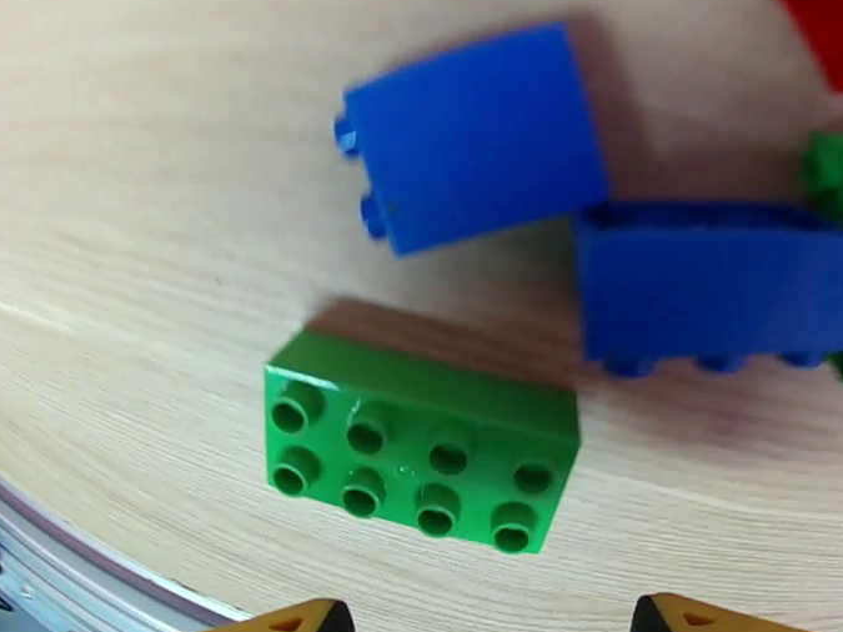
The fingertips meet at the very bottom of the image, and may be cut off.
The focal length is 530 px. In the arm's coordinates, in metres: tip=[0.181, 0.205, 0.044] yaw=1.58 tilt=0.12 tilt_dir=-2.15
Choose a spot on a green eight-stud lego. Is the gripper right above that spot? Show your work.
Green eight-stud lego: pixel (421, 460)
Where the gripper would land: (503, 562)
Gap right in the image ≈ -0.017 m
Gap up in the image ≈ 0.024 m
Image right, in the arm's axes = (cos(yaw), sin(yaw)) = (cos(1.58), sin(1.58)) = (-0.009, 1.000)
Image up, in the arm's axes = (-sin(yaw), cos(yaw)) = (-1.000, -0.009)
Move = gap right · image right + gap up · image up = -0.017 · (-0.009, 1.000) + 0.024 · (-1.000, -0.009) = (-0.024, -0.017) m
New position = tip + move = (0.181, 0.205) + (-0.024, -0.017) = (0.157, 0.188) m
Distance to move = √((-0.024)² + (-0.017)²) = 0.029 m
Lined up (within 0.02 m)? 0.029 ≥ 0.02, so no
